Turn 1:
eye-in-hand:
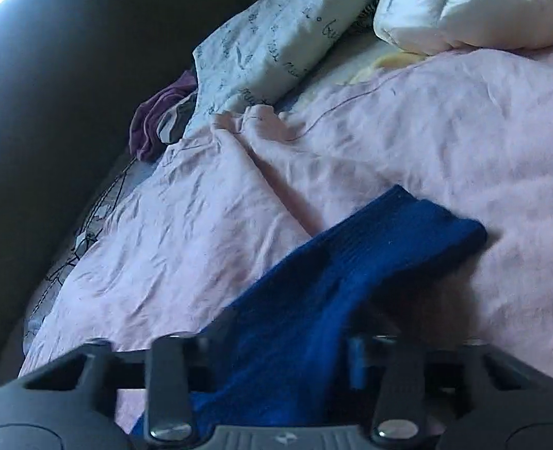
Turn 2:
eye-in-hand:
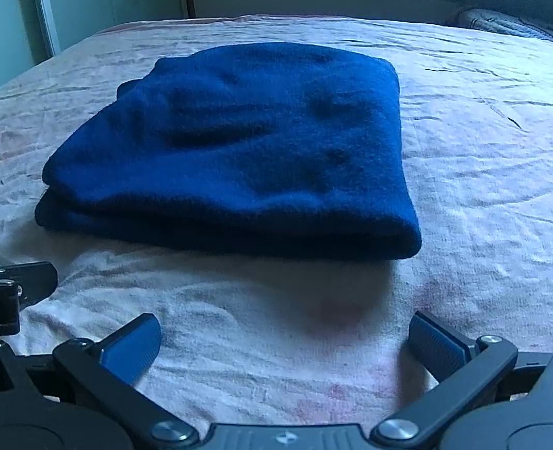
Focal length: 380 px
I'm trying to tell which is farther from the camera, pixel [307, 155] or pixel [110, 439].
pixel [307, 155]
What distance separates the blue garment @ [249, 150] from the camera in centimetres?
20.8
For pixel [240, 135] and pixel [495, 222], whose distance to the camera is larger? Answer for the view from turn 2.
pixel [240, 135]
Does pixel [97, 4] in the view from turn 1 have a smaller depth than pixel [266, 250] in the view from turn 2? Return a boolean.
False
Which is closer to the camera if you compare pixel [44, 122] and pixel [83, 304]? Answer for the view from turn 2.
pixel [83, 304]
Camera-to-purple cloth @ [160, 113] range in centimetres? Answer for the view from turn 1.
78.4
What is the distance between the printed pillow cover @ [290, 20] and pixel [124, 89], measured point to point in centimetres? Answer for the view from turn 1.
100.9
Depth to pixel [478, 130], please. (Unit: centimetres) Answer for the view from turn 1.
17.9
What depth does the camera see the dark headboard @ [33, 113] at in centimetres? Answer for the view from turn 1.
107.5
